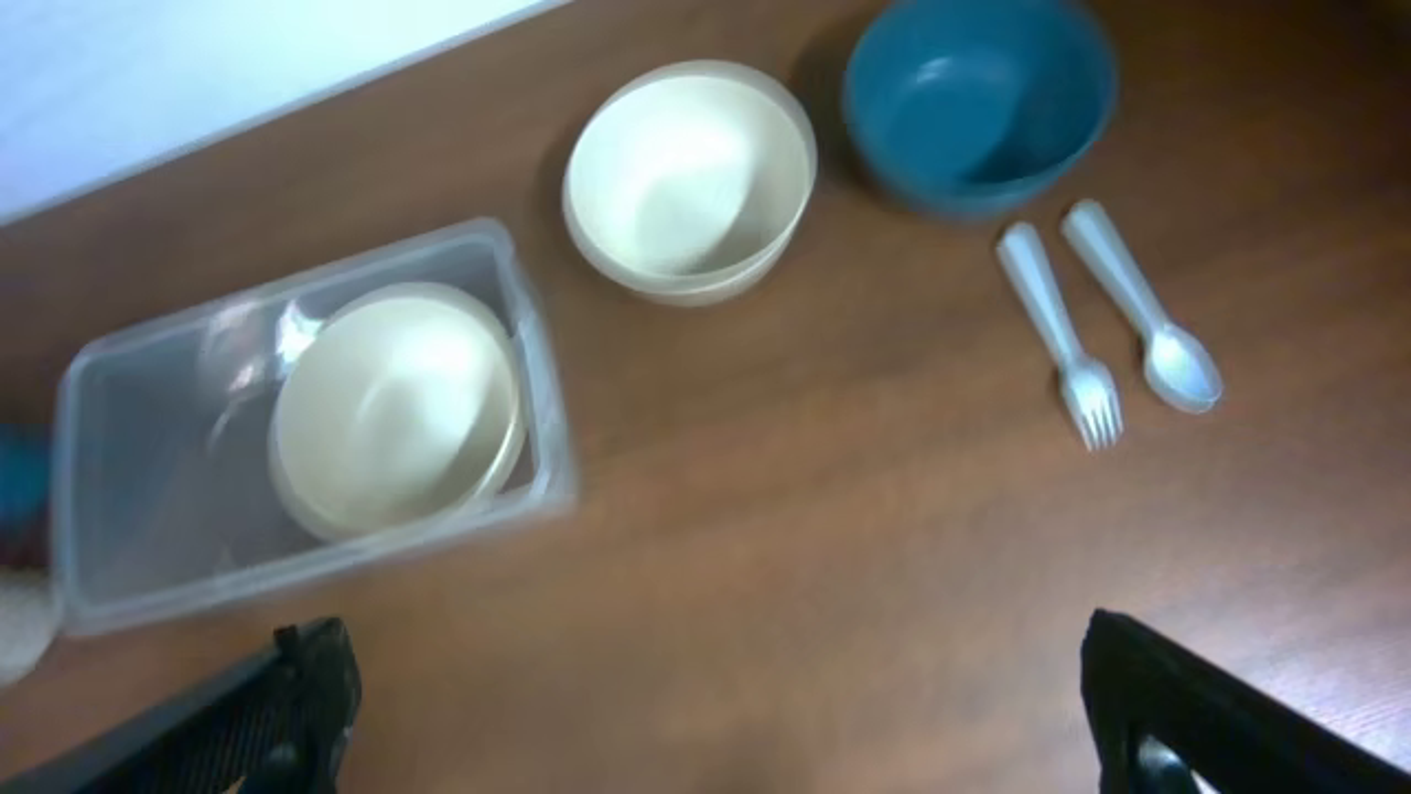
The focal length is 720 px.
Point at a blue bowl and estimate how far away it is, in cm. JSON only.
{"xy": [982, 76], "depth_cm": 53.3}
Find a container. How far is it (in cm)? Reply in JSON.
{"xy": [179, 539], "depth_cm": 51.6}
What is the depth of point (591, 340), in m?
0.533
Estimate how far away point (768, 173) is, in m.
0.534
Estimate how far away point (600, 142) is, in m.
0.507
